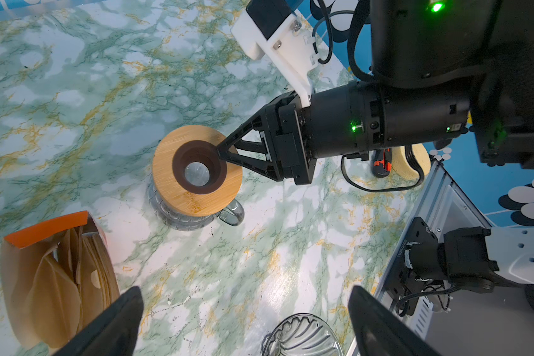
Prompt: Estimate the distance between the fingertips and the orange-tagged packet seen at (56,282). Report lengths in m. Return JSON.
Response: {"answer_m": 0.168}

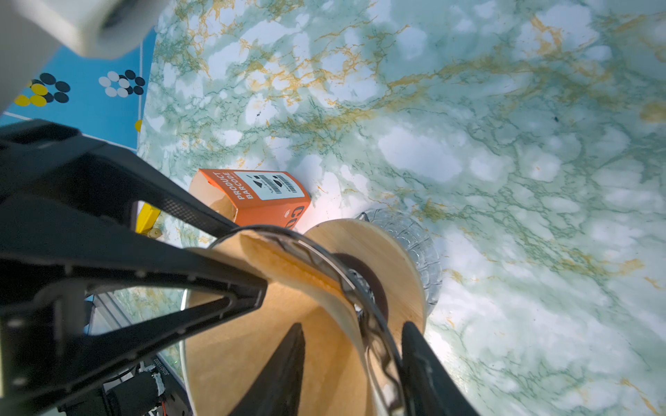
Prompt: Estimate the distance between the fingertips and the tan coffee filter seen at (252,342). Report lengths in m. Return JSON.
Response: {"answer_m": 0.060}

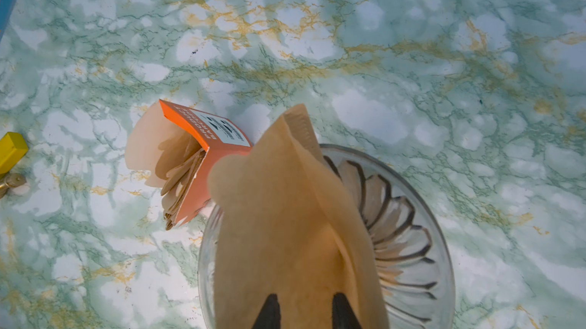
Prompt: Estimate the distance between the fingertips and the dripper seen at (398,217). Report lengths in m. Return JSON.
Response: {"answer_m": 0.053}

